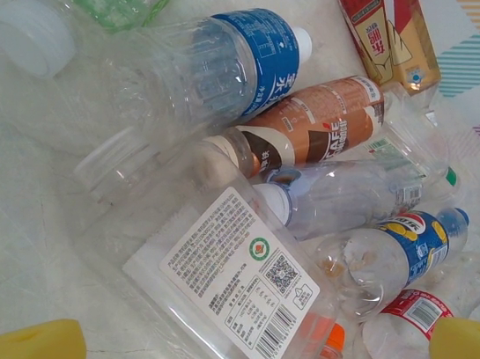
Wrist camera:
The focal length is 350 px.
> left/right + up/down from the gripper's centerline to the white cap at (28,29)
The move is 0.100 meters to the left and 0.077 meters up.
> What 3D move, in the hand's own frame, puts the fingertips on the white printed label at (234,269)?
In the end effector's own frame, reaching the white printed label at (234,269) takes a move of 0.011 meters to the left, 0.036 meters down and 0.079 meters forward.
